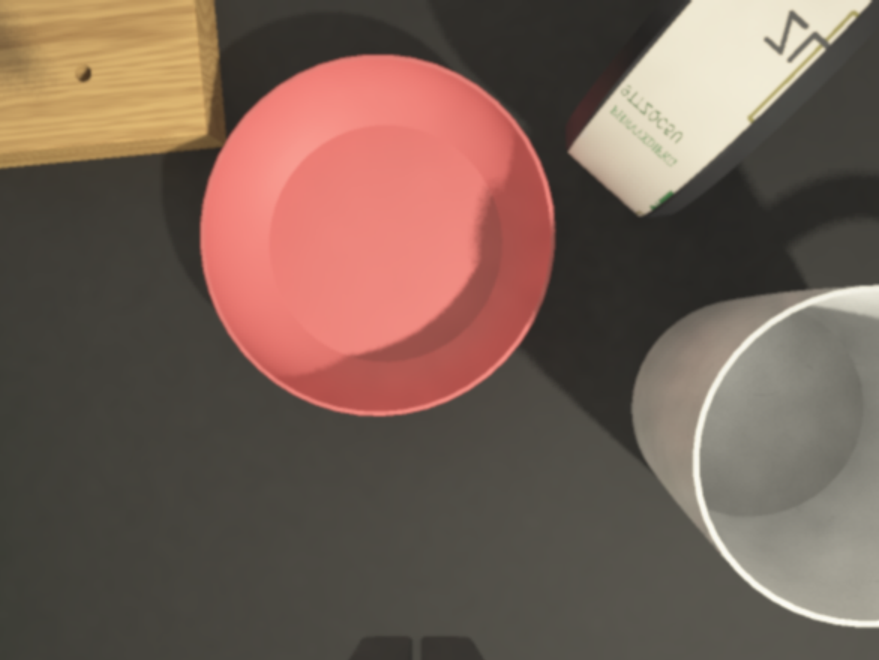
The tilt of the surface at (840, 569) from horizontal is 88 deg.
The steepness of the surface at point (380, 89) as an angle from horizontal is 57 deg.
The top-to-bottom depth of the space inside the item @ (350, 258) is 2.3 cm.
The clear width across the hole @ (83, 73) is 0.5 cm.
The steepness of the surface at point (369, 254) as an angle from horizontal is 0 deg.
